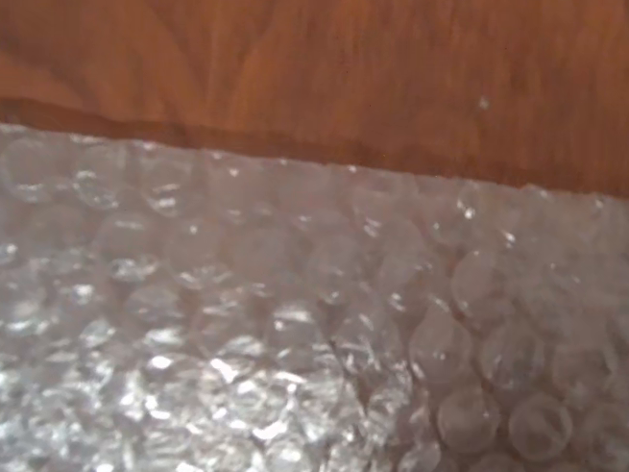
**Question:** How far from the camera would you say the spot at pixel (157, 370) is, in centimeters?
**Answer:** 10.8 cm

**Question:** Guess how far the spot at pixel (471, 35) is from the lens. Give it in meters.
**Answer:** 0.095 m

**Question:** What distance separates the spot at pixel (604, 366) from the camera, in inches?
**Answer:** 3.4 in

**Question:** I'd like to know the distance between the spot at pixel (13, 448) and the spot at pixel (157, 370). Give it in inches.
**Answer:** 1.0 in

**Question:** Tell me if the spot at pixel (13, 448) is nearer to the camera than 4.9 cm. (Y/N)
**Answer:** N

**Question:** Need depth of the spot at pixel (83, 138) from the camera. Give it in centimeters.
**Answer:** 11.2 cm

